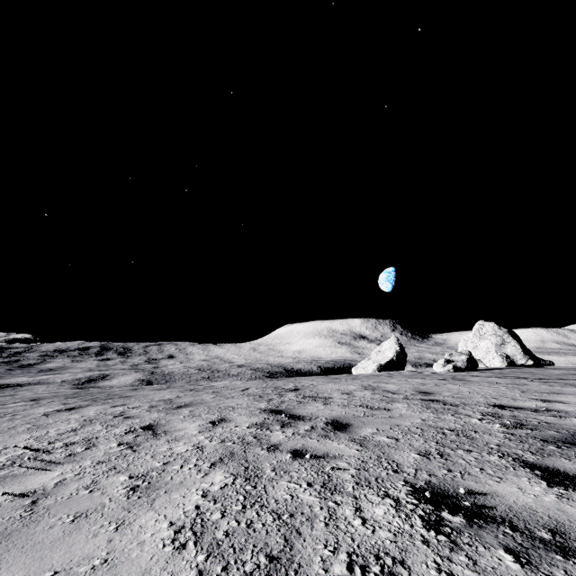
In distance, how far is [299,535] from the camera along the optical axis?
1.58 meters

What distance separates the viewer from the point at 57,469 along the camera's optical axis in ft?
9.21

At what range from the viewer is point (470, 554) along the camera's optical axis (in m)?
1.38

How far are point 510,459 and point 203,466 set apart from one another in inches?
107

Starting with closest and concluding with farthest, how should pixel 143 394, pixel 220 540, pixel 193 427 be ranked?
pixel 220 540
pixel 193 427
pixel 143 394

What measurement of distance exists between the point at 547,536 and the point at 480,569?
50 centimetres

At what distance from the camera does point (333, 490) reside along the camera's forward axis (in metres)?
2.05

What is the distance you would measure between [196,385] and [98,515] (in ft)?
45.1

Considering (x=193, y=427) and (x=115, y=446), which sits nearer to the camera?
(x=115, y=446)

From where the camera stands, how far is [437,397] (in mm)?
6164

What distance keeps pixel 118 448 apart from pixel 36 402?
768 centimetres

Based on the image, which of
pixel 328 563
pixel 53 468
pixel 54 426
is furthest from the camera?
pixel 54 426

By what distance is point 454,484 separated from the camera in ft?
6.79

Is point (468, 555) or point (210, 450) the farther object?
point (210, 450)

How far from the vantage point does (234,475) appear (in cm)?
239

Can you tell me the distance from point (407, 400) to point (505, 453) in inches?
136

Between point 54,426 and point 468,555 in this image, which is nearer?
point 468,555

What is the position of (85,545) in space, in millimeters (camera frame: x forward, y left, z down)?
(1574, 1109, 1409)

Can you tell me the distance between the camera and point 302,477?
2.29 m

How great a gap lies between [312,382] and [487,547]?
11.2 metres

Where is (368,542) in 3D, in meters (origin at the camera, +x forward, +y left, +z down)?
(1.51, -0.42, 1.33)

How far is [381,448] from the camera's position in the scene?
115 inches

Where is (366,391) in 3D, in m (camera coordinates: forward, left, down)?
(8.11, -2.22, 2.90)
